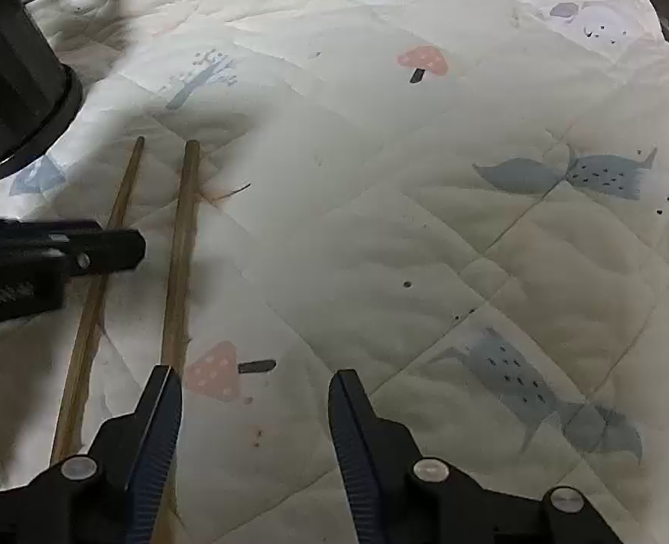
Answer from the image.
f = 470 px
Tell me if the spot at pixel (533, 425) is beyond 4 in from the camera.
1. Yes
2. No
1.
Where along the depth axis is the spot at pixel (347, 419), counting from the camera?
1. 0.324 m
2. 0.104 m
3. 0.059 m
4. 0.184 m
2.
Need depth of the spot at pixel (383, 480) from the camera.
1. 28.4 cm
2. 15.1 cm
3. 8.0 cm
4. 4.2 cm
3.
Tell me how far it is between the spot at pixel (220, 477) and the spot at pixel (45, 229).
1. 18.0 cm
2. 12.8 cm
2.
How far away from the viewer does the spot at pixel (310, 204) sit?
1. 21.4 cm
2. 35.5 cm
1.
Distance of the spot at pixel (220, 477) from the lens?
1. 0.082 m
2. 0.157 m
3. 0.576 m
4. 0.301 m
2.
